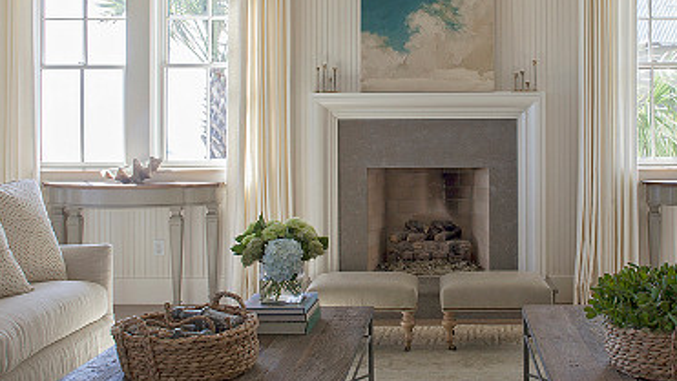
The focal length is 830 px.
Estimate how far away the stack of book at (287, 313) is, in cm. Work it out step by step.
Edges: (247, 308), (320, 305)
Physical size ≈ 26.9 cm
Size in the image = sqrt((320 - 247)^2 + (308 - 305)^2) = 73 px
Depth = focal length * physical size / size in the image = 830 * 26.9 / 73 = 305.8 cm
